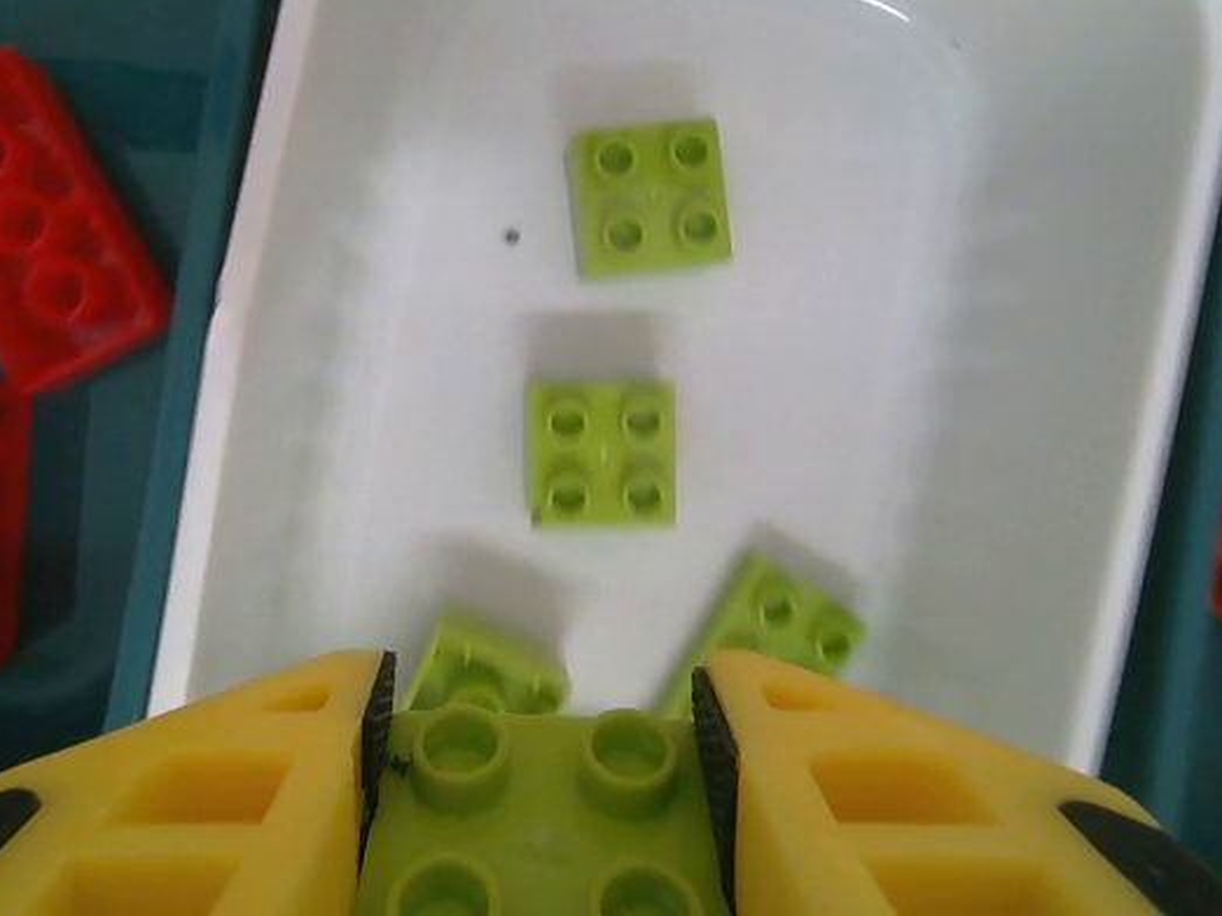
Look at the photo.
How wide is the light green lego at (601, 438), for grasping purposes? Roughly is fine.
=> 3 centimetres
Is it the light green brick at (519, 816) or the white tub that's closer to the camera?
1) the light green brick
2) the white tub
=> 1
